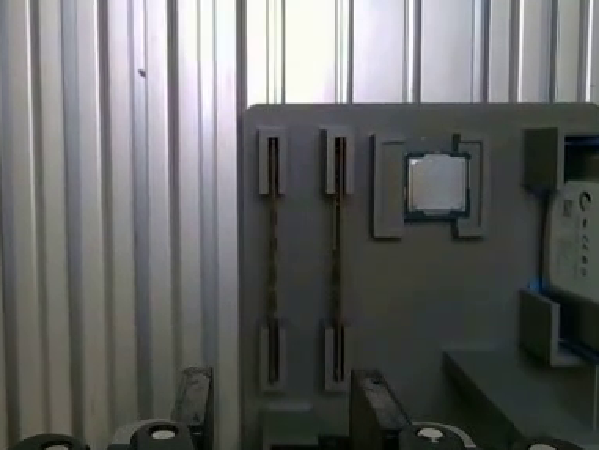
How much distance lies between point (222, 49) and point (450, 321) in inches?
8.07

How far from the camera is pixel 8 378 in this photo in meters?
0.362

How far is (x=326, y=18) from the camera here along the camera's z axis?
352 mm

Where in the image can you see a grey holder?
(426, 282)

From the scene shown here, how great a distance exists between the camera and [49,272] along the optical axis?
35.6cm

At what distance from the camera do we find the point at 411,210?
0.352 m

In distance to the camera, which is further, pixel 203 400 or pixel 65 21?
pixel 65 21

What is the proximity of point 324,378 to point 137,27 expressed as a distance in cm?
23.0

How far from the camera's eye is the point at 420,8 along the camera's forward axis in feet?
1.167

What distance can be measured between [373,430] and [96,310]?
27.2cm

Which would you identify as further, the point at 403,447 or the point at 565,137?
the point at 565,137

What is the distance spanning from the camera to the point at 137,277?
361 millimetres

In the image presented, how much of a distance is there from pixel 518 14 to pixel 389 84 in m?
0.084

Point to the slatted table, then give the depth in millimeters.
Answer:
(79, 154), 350 millimeters

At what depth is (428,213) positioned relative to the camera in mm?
355

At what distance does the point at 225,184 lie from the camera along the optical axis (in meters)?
0.358

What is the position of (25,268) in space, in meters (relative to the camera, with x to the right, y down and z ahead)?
(-0.161, 0.026, 0.354)

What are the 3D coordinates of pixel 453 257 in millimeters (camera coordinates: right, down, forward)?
(88, 18, 368)

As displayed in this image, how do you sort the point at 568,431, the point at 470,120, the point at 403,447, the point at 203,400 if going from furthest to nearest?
the point at 470,120
the point at 568,431
the point at 203,400
the point at 403,447

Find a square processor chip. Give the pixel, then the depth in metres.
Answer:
(436, 183), 0.350 metres
